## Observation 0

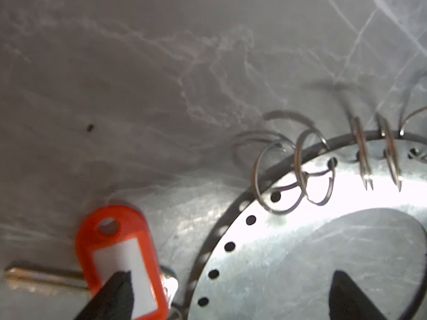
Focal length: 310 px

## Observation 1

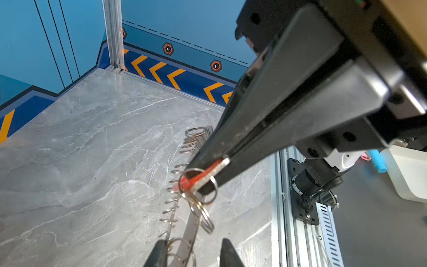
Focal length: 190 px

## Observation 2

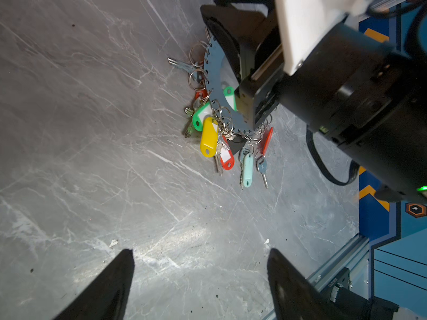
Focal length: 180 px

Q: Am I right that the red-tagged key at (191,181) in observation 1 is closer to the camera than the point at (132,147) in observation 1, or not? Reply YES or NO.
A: YES
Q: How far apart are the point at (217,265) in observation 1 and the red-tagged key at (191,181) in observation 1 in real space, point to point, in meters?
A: 0.394m
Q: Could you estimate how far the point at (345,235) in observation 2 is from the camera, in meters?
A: 0.544m
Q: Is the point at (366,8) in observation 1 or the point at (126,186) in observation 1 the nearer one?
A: the point at (366,8) in observation 1
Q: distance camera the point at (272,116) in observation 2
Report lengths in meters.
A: 0.320m
